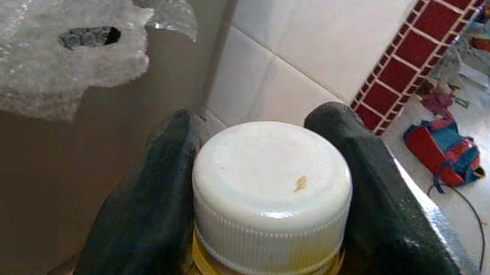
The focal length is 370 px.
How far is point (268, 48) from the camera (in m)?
0.69
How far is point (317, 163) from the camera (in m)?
0.07
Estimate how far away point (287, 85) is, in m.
0.69
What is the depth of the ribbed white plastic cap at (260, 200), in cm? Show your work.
True span ≈ 2.6 cm
Opposite edges: (195, 200), (349, 200)
Span in the image = 349 - 195 = 154 px
Distance = focal length × true span / span in the image = 370 × 2.6 / 154 = 6.2 cm
